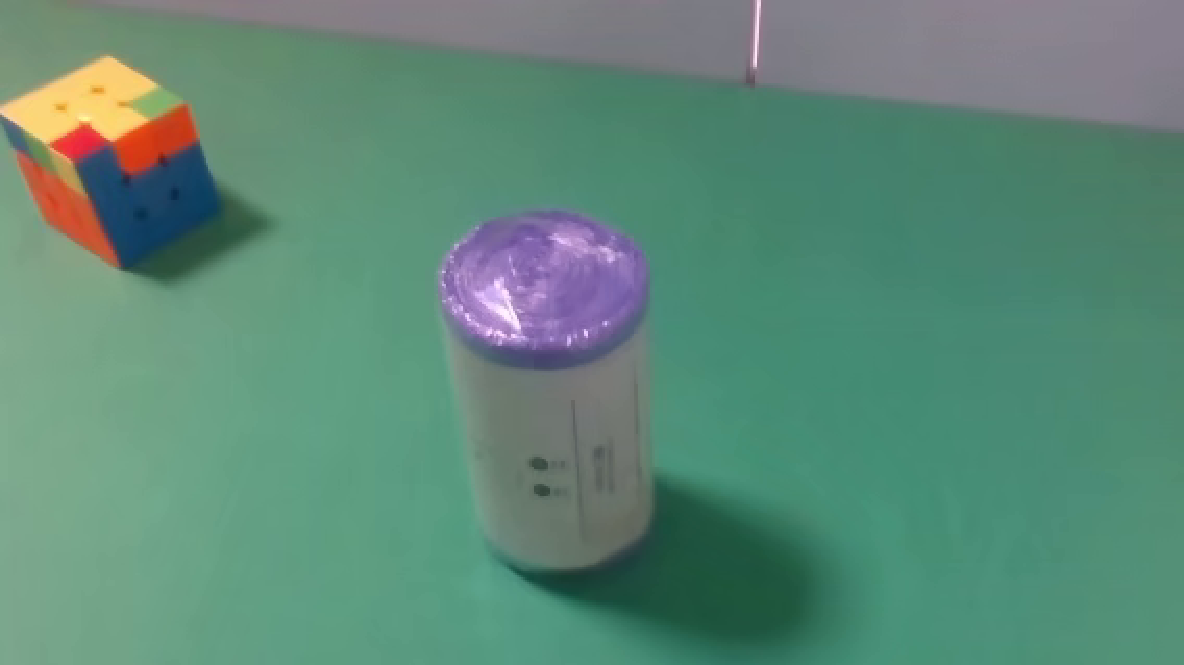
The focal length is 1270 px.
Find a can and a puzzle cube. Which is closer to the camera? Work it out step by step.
Can: at (547, 399), depth: about 37.3 cm
Puzzle cube: at (115, 157), depth: about 52.3 cm
Compare the depths: 37.3 < 52.3
Closer: can
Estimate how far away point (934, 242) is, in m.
0.582
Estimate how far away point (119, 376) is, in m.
0.513
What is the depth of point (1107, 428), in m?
0.506
